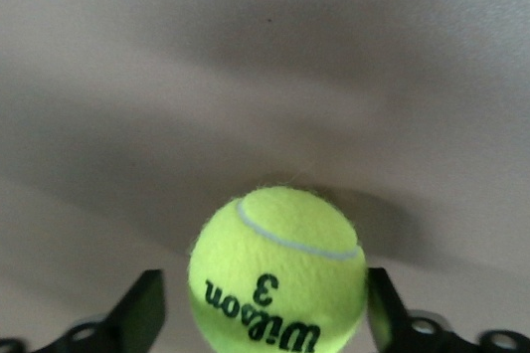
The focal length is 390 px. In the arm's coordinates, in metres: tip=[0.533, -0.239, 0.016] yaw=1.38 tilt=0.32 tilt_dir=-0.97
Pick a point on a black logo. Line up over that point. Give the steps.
Black logo: at (263, 325)
Going straight down, the gripper lands at: (265, 283)
Gap right in the image ≈ 0.012 m
Gap up in the image ≈ 0.020 m (as if seen from straight overhead; perspective puts the point's pixel below the landing spot)
Image right, in the arm's axes = (cos(yaw), sin(yaw)) = (cos(1.38), sin(1.38)) = (0.190, 0.982)
Image up, in the arm's axes = (-sin(yaw), cos(yaw)) = (-0.982, 0.190)
Move = gap right * image right + gap up * image up = 0.012 * (0.190, 0.982) + 0.020 * (-0.982, 0.190) = (-0.017, 0.016) m
Target = tip + move = (0.533, -0.239) + (-0.017, 0.016) = (0.516, -0.223) m
Distance to move = sqrt((-0.017)^2 + 0.016^2) = 0.023 m
Lined up to begin with (within 0.02 m)? 0.023 >= 0.02, so no
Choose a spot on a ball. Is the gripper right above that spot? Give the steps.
Ball: at (278, 271)
Going straight down, the gripper lands at: (265, 283)
Gap right in the image ≈ 0.015 m
Gap up in the image ≈ 0.034 m
Image right, in the arm's axes = (cos(yaw), sin(yaw)) = (cos(1.38), sin(1.38)) = (0.190, 0.982)
Image up, in the arm's axes = (-sin(yaw), cos(yaw)) = (-0.982, 0.190)
Move = gap right * image right + gap up * image up = 0.015 * (0.190, 0.982) + 0.034 * (-0.982, 0.190) = (-0.031, 0.021) m
Target = tip + move = (0.533, -0.239) + (-0.031, 0.021) = (0.502, -0.218) m
Distance to move = sqrt((-0.031)^2 + 0.021^2) = 0.037 m
Lined up (within 0.02 m)? 0.037 >= 0.02, so no
